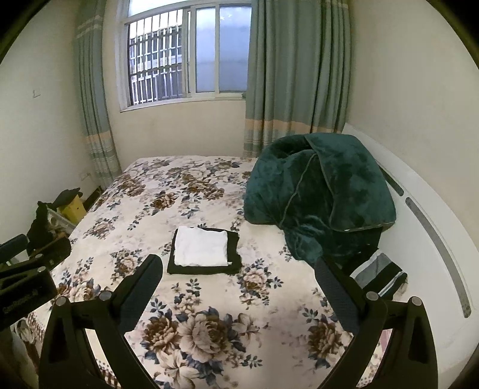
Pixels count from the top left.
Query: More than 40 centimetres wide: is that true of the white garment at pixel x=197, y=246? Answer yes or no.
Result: no
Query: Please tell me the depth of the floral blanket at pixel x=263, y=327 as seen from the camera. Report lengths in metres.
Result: 0.517 metres
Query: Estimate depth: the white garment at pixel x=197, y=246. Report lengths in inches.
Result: 28.1 inches
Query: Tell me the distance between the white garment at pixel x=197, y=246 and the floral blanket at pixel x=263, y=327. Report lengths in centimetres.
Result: 40.6 centimetres
